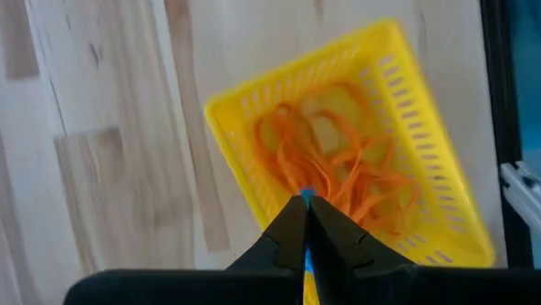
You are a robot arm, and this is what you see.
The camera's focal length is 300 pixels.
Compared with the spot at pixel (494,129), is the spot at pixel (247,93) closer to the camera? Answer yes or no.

Yes.

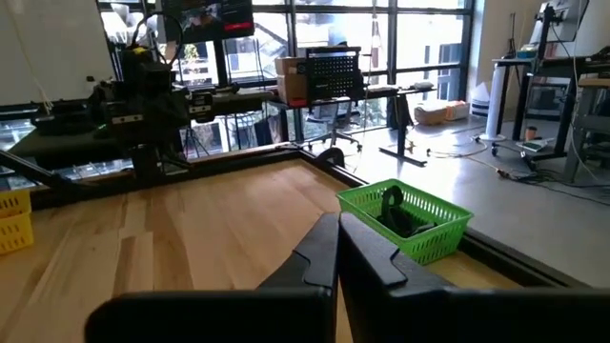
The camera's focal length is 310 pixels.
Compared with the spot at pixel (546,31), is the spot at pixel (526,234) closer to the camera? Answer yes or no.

Yes.

